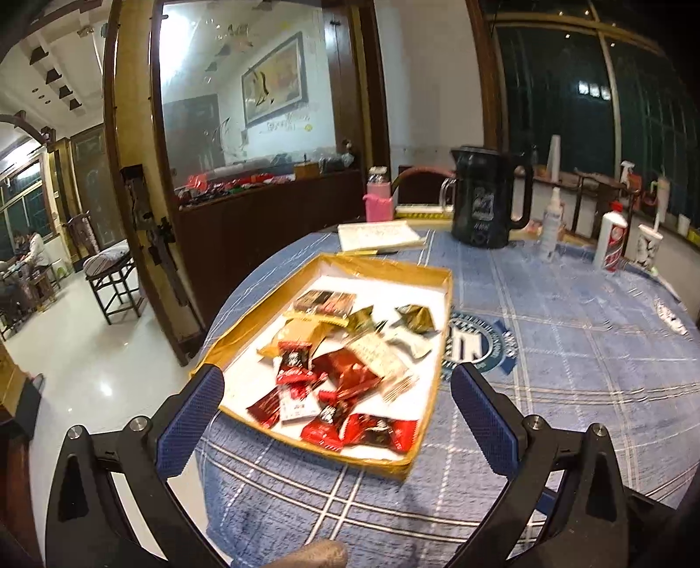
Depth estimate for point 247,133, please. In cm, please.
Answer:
129.2 cm
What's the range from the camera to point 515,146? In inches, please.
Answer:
51.7 in
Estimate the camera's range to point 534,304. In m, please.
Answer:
0.360 m
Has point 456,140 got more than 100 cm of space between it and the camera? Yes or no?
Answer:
yes
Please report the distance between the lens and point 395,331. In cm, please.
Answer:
32.4 cm
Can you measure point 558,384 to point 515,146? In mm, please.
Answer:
1766 mm
